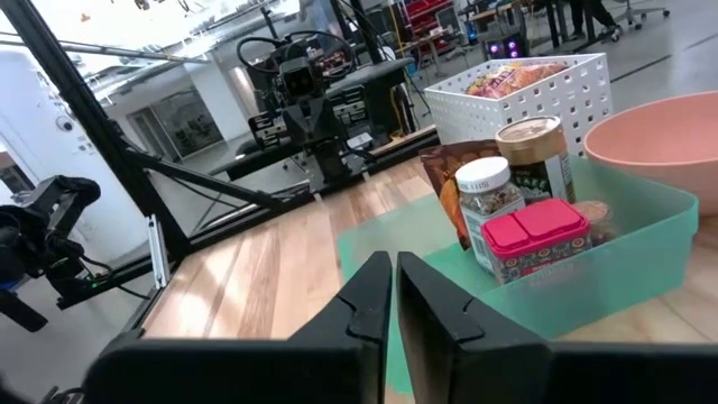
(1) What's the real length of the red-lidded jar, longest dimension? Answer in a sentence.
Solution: It's about 66 millimeters long.
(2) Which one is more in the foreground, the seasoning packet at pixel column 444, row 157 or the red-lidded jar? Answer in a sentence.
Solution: The red-lidded jar is in front.
